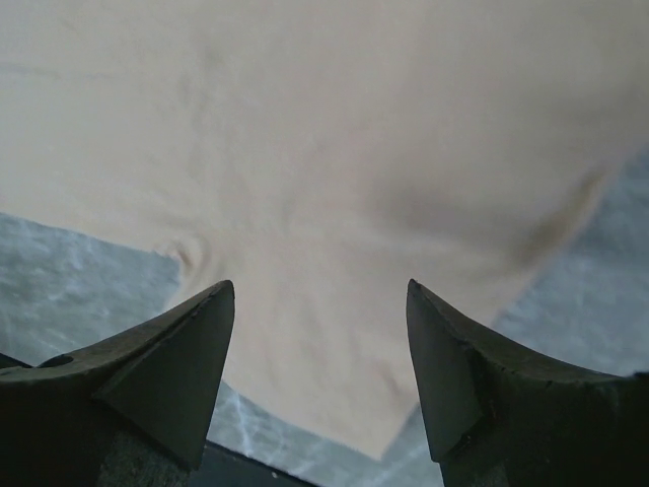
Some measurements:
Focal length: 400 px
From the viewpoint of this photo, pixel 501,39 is 171 mm away.
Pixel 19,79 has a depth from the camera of 248 mm.
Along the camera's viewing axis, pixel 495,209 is 199 mm out.
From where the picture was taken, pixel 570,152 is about 180 mm away.
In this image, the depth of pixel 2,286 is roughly 335 mm.
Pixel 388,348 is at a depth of 250 mm.
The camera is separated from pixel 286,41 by 195 mm.
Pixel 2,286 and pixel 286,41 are 324 mm apart.
